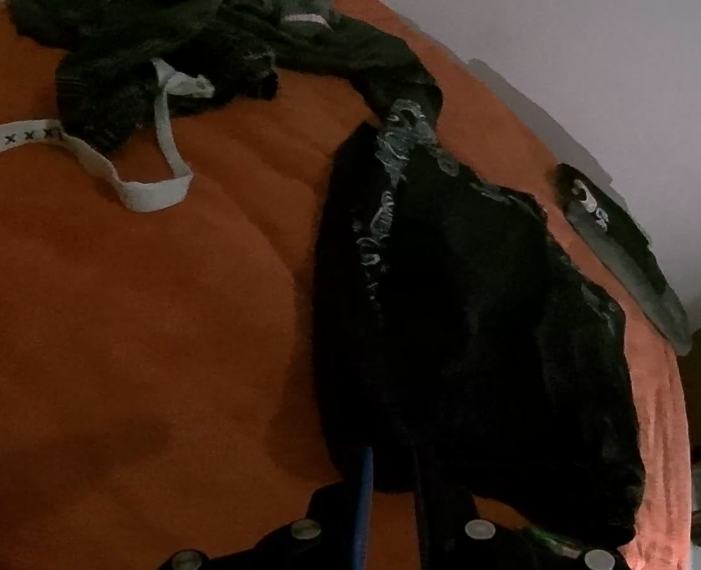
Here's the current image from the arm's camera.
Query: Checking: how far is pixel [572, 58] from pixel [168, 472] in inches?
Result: 53.5 in.
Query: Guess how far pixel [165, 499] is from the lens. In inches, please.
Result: 6.5 in.
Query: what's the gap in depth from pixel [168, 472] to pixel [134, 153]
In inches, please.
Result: 4.2 in.
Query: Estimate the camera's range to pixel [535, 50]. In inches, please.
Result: 38.5 in.
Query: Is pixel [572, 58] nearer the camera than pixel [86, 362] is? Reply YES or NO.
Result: NO.
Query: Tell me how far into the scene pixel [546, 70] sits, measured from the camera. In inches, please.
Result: 39.3 in.
